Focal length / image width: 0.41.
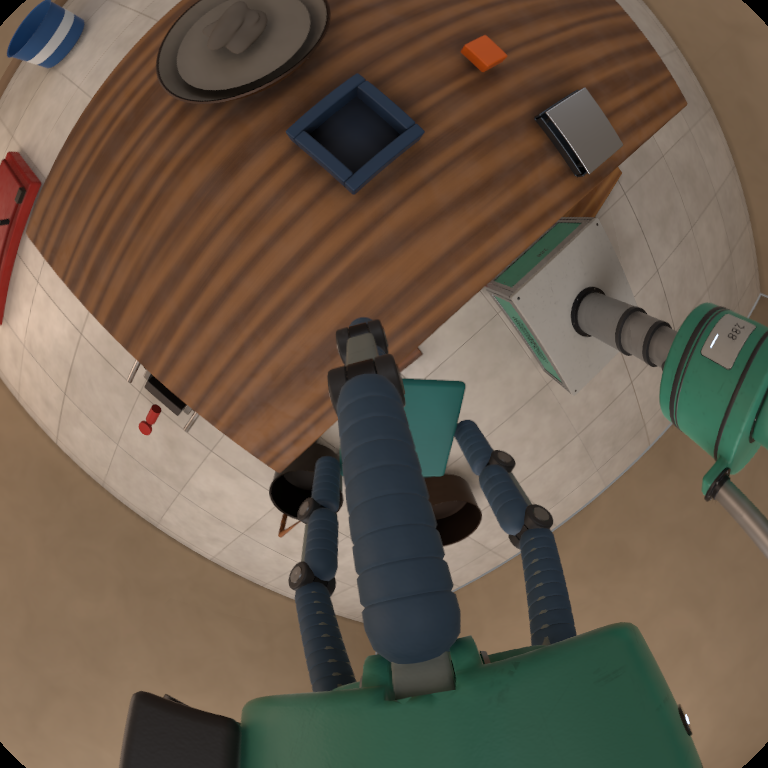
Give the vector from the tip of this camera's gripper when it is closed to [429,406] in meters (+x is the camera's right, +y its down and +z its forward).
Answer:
(0.023, -0.009, 0.003)

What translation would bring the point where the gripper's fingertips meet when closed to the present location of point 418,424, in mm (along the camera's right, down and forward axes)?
(18, 2, 8)

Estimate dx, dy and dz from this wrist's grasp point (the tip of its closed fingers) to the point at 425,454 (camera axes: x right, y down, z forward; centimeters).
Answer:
(2.3, 2.2, 1.8)

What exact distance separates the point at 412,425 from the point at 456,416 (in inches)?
1.05

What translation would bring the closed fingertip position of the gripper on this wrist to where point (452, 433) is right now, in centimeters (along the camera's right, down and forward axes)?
(3.9, 0.8, 1.3)

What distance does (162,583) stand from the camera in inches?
58.40

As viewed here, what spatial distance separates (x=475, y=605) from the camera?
2131 millimetres

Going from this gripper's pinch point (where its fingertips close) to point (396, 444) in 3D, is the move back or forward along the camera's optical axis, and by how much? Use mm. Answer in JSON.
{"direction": "back", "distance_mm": 115}

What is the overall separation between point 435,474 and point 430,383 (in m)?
0.07

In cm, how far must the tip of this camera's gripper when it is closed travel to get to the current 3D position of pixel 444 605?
13.7

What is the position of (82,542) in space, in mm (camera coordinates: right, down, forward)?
(-1934, 1016, 1178)

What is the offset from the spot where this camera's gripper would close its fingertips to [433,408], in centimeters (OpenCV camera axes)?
(2.6, -0.8, 0.4)

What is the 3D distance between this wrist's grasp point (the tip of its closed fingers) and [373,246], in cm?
32.8

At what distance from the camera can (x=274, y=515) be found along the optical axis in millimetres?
1730

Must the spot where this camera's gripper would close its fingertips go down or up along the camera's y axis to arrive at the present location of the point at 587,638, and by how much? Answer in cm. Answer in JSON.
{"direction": "down", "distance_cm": 1.7}

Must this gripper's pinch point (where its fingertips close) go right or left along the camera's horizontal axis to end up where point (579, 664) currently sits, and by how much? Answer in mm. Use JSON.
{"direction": "right", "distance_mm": 25}

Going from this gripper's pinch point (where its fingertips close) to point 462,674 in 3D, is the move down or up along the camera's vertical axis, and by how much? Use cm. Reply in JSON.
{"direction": "down", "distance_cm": 1.7}

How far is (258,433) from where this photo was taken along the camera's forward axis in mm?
538

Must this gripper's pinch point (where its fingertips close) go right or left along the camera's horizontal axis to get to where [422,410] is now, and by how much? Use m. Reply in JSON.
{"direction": "right", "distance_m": 0.019}
